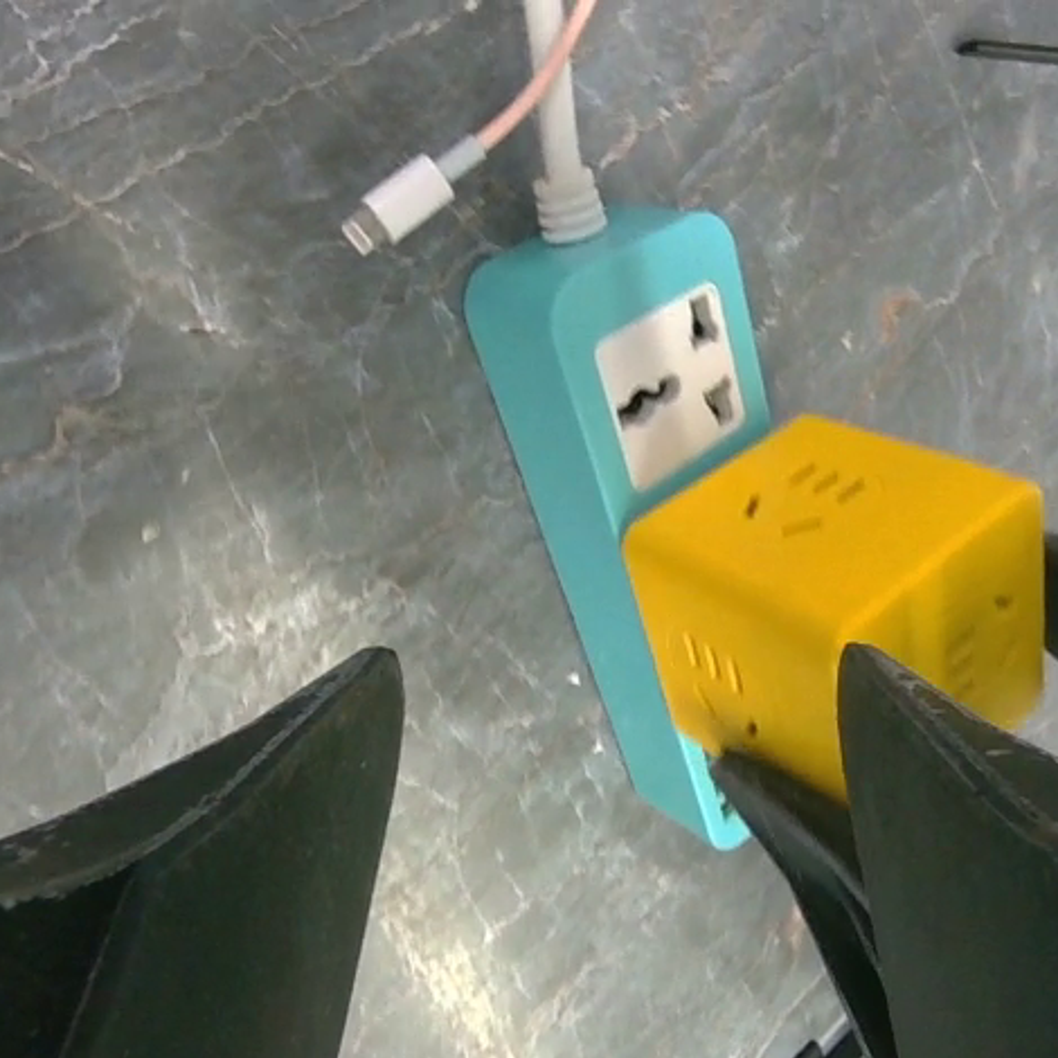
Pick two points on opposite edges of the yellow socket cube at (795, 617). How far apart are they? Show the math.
Real size ≈ 8.2 cm
Opposite edges: (660, 675), (1040, 515)
Size in pixels = √((1040 - 660)² + (675 - 515)²) = 412 px
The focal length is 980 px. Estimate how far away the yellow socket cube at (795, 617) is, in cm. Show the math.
Depth = focal length × real size / size in pixels = 980 × 8.2 / 412 = 19.5 cm
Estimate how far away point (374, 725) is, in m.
0.130
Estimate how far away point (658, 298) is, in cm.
19.2
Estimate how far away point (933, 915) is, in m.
0.103
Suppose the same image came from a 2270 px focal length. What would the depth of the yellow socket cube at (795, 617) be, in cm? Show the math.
Depth = focal length × real size / size in pixels = 2270 × 8.2 / 412 = 45.2 cm
